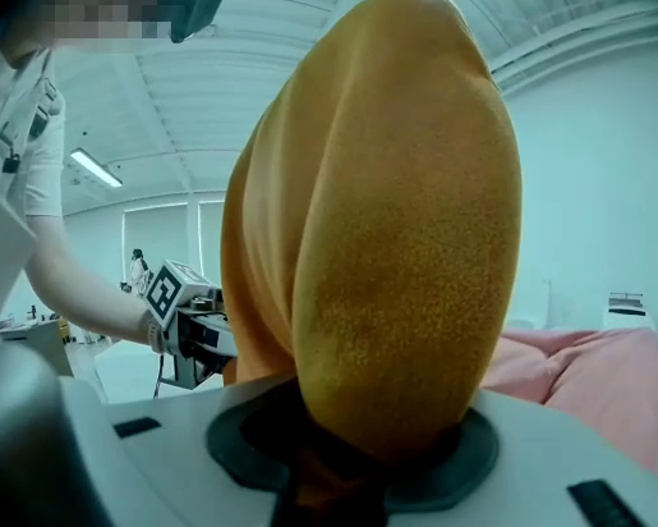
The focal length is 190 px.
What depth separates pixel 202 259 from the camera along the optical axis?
377.9 centimetres

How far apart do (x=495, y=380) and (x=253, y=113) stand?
300.8 centimetres

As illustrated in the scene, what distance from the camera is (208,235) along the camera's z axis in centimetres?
386.4

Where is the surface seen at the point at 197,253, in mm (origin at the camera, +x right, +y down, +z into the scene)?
(-2761, -228, 3735)

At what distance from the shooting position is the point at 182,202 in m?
3.55

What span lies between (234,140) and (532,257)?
152.63 inches

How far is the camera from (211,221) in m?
3.89

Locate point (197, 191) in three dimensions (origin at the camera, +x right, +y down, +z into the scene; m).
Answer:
(-2.761, -1.515, 3.613)

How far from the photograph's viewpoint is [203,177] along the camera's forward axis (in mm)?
3389

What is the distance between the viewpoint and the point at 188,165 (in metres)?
2.90

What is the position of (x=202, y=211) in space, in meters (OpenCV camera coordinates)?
(-2.718, -1.121, 3.802)

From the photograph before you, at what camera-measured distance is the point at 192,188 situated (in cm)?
348.2

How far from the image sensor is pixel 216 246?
12.874ft

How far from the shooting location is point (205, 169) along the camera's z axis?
3.15 metres
